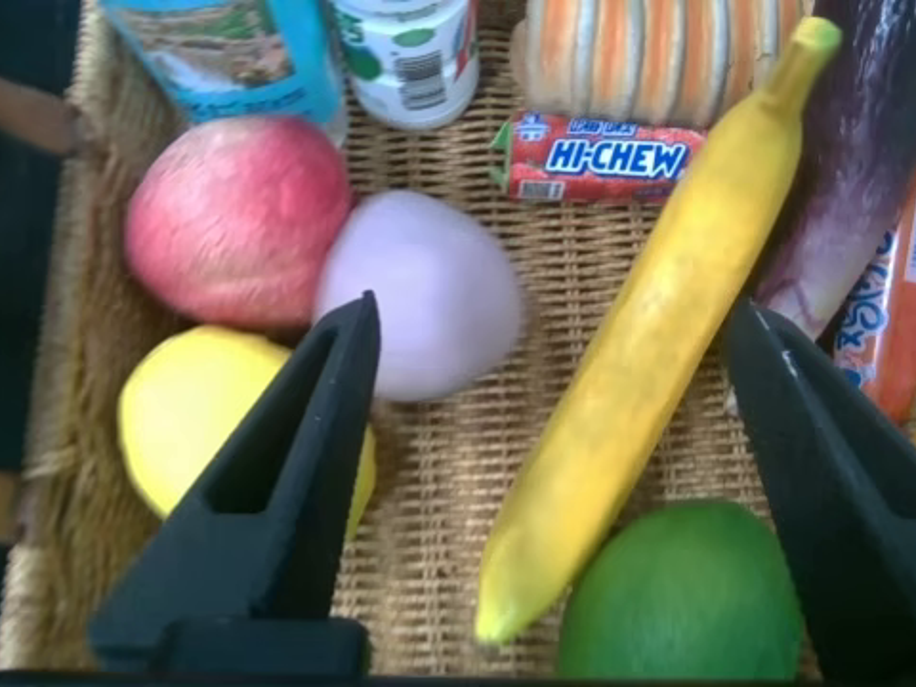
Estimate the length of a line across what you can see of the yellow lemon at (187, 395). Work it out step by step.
True size ≈ 4.7 cm
Endpoints: (128, 473), (236, 332)
Size in pixels = √((236 - 128)² + (473 - 332)²) = 178 px
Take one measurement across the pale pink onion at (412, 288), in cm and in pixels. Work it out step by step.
True size ≈ 6.3 cm
Endpoints: (351, 216), (483, 372)
Size in pixels = √((483 - 351)² + (372 - 216)²) = 204 px
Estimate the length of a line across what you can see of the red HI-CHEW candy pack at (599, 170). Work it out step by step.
True size ≈ 2.8 cm
Endpoints: (597, 199), (604, 122)
Size in pixels = √((604 - 597)² + (199 - 122)²) = 77 px
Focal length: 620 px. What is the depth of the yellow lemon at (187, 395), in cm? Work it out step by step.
Distance from the camera = focal length × true size / size in pixels = 620 × 4.7 / 178 = 16.4 cm
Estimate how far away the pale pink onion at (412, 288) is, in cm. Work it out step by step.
Distance from the camera = focal length × true size / size in pixels = 620 × 6.3 / 204 = 19.1 cm
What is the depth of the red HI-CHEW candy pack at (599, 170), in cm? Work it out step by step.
Distance from the camera = focal length × true size / size in pixels = 620 × 2.8 / 77 = 22.5 cm
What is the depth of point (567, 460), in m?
0.19
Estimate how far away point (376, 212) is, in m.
0.19
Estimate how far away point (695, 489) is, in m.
0.23
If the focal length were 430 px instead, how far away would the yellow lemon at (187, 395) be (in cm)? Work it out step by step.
Distance from the camera = focal length × true size / size in pixels = 430 × 4.7 / 178 = 11.4 cm
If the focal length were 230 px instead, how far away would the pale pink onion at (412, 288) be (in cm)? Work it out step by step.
Distance from the camera = focal length × true size / size in pixels = 230 × 6.3 / 204 = 7.1 cm
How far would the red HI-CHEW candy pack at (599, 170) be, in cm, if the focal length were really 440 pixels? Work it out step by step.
Distance from the camera = focal length × true size / size in pixels = 440 × 2.8 / 77 = 16.0 cm
